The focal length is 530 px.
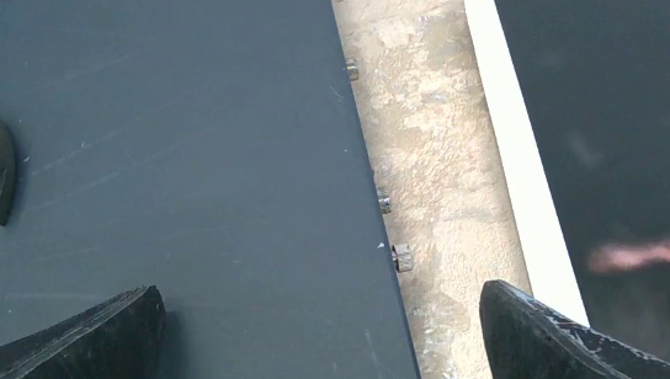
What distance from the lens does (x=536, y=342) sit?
0.11 meters

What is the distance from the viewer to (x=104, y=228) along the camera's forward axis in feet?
0.56

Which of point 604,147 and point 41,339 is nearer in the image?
point 41,339

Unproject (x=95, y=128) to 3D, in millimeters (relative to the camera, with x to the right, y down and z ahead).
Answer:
(-87, -22, 195)

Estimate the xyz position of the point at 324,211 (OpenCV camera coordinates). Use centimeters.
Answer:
(-0.3, 0.7, 16.7)

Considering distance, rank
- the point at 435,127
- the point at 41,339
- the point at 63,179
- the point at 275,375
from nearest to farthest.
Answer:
1. the point at 41,339
2. the point at 275,375
3. the point at 63,179
4. the point at 435,127

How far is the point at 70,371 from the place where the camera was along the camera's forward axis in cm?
9.9

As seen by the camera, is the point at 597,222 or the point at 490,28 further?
the point at 490,28

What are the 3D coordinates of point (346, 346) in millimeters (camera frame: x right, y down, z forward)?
(3, 43, 143)

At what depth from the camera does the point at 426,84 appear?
0.822 ft

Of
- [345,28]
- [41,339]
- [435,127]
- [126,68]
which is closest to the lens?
[41,339]

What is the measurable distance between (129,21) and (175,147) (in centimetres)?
7.4

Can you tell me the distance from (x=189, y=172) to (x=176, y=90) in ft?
0.13

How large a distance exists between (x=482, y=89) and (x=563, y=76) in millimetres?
36

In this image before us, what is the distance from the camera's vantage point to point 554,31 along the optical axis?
25.4cm

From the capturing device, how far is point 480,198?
8.44 inches

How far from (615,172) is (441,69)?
9.2 cm

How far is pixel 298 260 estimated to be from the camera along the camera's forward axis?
159 millimetres

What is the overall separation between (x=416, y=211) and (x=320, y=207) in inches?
2.35

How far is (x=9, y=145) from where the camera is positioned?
186mm

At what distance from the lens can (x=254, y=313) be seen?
151mm

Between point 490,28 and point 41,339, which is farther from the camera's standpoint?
point 490,28

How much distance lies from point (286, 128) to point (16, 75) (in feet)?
0.38
